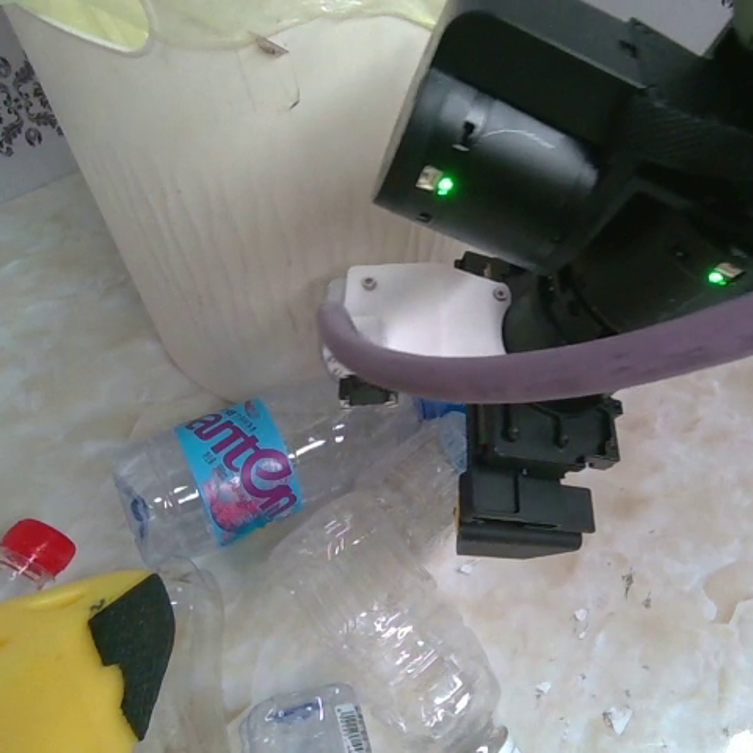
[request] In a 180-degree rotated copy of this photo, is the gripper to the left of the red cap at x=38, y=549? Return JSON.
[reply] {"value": "yes"}
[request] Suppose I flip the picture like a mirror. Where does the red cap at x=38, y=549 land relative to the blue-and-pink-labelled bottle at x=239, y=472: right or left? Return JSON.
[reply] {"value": "right"}
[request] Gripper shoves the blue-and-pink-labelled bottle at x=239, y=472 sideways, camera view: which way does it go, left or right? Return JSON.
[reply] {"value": "left"}
